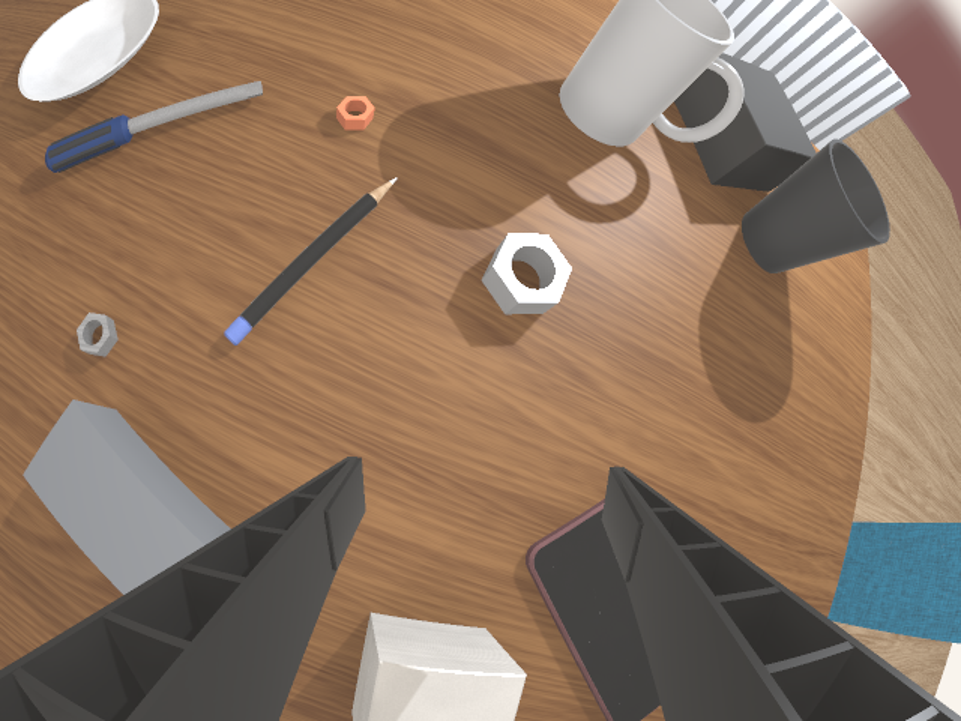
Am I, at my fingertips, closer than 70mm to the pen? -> No
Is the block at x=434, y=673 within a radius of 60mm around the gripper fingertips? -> No
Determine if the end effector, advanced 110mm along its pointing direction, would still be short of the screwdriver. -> No
